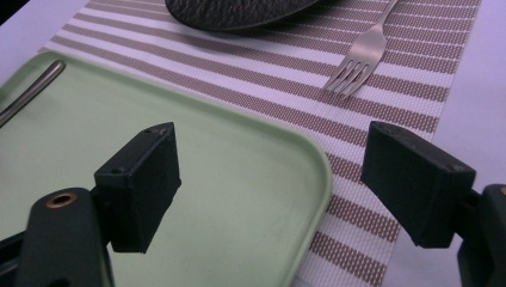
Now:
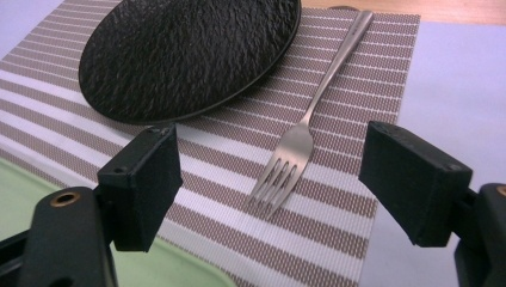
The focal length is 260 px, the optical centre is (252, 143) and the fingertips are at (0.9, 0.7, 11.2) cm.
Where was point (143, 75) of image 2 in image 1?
[221, 1]
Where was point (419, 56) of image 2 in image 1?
out of view
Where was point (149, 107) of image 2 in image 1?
[230, 20]
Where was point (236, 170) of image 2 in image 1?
[310, 70]
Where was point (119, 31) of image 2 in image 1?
out of view
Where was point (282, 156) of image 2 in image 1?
[354, 58]
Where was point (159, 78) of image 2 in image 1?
[235, 2]
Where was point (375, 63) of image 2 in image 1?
out of view
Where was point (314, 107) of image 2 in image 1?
[385, 20]
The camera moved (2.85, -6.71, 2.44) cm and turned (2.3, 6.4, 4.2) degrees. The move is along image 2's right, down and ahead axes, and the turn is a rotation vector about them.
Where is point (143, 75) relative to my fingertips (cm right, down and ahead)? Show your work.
Same point in image 1: (221, 1)
Lens distortion: small
Without the rotation = (221, 1) rotated by (-2.3, -6.4, -4.2) degrees = (182, 15)
Parallax in y = 15 - 75 = -60 px
Pixels from centre = 15 - 143 = -128 px
Depth = (focal length * move down - pixels from centre * move ahead) / parallax = (260 * (-6.71) - (-128) * 2.44) / (-60) = (-1744.6 - (-312.32)) / (-60) = -1432.28 / (-60) = 23.9 cm
Right of the camera = (x - centre x) * depth / focal length = (143 - 252) * 23.9 / 260 = -10.0 cm
Down from the camera = (y - centre y) * depth / focal length = (75 - 143) * 23.9 / 260 = -6.3 cm
From the fingertips = (right, down, depth) - fingertips = (-10.0, -6.3, 23.9) - (0.9, 0.7, 11.2) = (-10.9, -7.0, 12.7) cm
Between the fingers? no
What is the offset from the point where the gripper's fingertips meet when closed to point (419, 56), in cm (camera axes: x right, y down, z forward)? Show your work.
Same point in image 1: out of view, so can't triangulate
Depth by eye ≈ 18.8 cm
Right of the camera = (x - centre x) * depth / focal length = (419 - 252) * 18.8 / 260 = 12.1 cm
Down from the camera = (y - centre y) * depth / focal length = (56 - 143) * 18.8 / 260 = -6.3 cm
From the fingertips = (right, down, depth) - fingertips = (12.1, -6.3, 18.8) - (0.9, 0.7, 11.2) = (11.2, -7.0, 7.6) cm
Between the fingers? no
